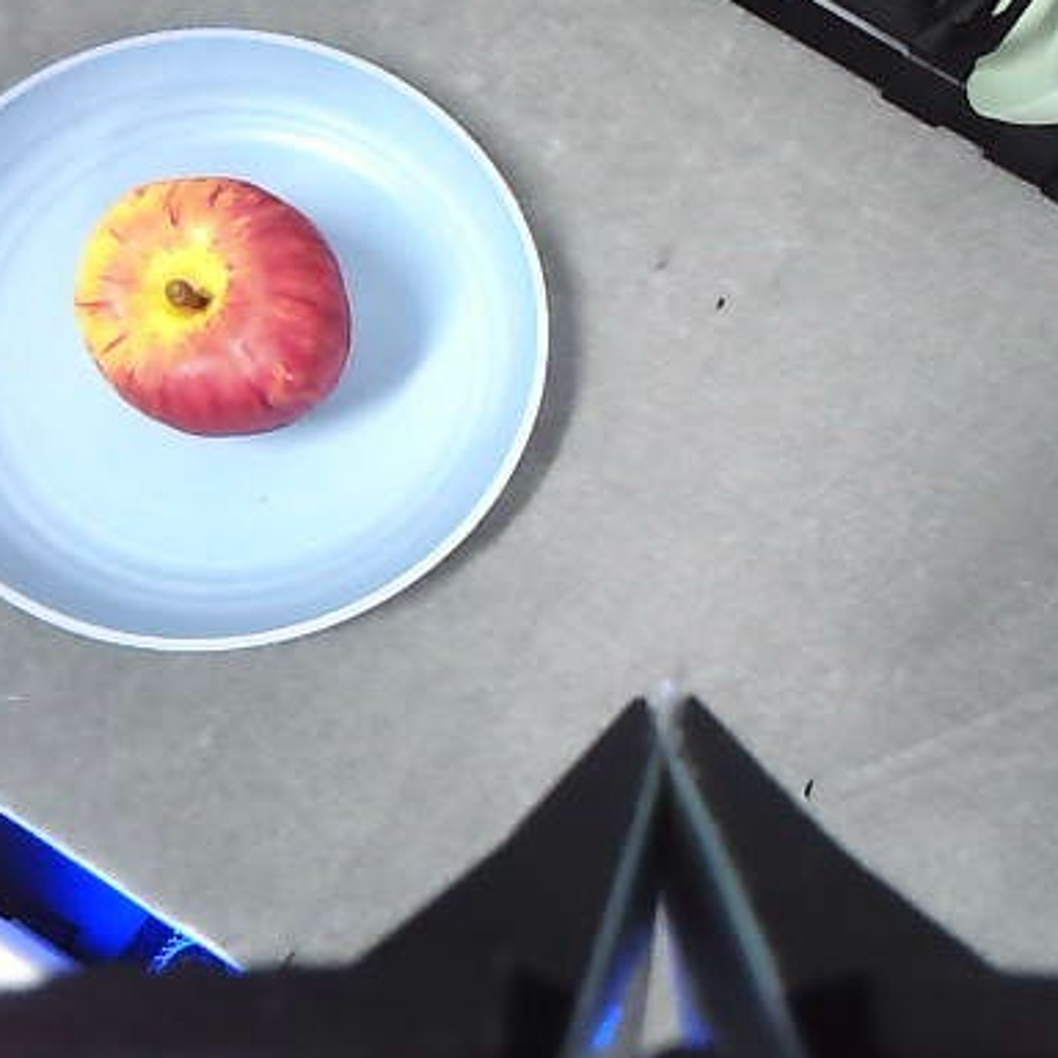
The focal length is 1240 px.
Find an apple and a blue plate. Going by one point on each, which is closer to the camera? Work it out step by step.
Apple: pixel (216, 315), depth ~ 34.3 cm
Blue plate: pixel (136, 533), depth ~ 38.4 cm
Compare the depths: 34.3 < 38.4
Closer: apple
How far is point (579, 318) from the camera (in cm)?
42.4
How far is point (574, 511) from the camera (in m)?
0.408
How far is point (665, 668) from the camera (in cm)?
39.9
